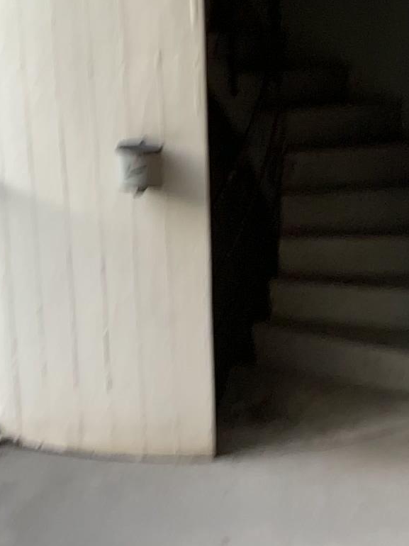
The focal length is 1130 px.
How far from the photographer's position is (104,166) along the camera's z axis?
155 inches

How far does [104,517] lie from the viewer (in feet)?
12.0

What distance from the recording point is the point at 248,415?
4.52 m

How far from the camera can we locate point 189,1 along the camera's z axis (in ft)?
12.3

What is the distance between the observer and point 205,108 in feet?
12.7

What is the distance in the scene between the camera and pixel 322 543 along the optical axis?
11.3ft

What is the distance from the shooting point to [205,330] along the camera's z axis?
4.01 meters

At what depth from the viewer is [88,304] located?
4.07 metres
